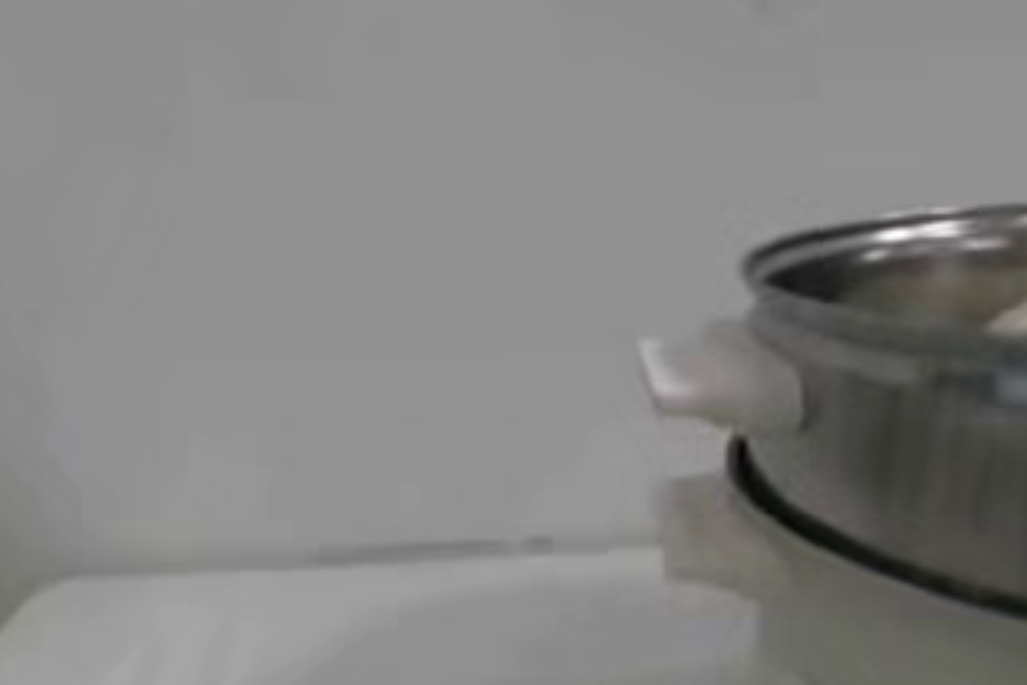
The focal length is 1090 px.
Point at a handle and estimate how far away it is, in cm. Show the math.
Position in the image: (722, 383)
Edges: (646, 377), (798, 377)
Apparent size = 798 - 646 = 152 px
True size ≈ 4.7 cm
Distance = focal length · true size / apparent size = 1090 · 4.7 / 152 = 33.7 cm
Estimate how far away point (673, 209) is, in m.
0.635
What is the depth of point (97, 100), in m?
0.632
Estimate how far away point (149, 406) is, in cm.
69.6
